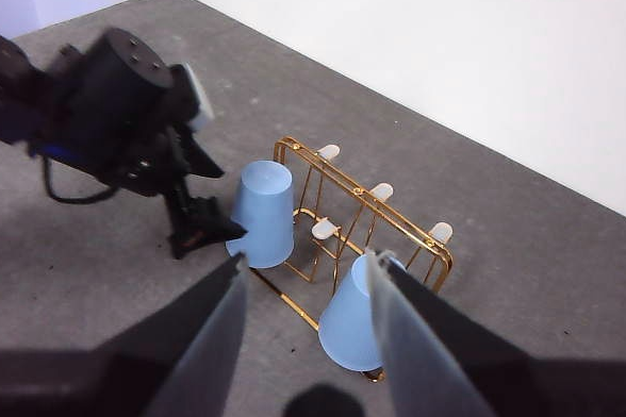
Please say if the blue cup at pixel x=262, y=209 is on the left or right of the tool.
left
By how much should the gripper move forward to bring its tips level with the blue cup at pixel x=262, y=209? No need to be exact.
0.35 meters
